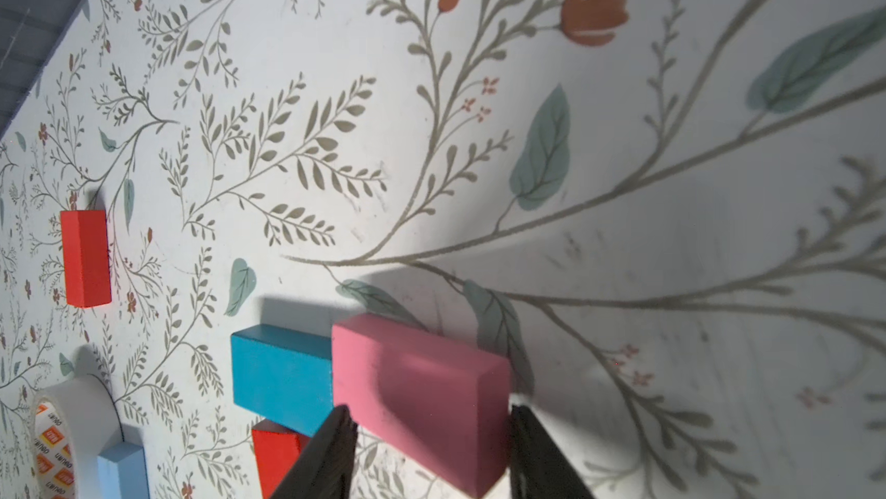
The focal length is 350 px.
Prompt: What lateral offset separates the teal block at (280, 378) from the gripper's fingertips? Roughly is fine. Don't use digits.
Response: left by six centimetres

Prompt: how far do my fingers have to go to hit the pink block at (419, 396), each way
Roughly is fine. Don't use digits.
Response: left by zero centimetres, up by one centimetre, forward by zero centimetres

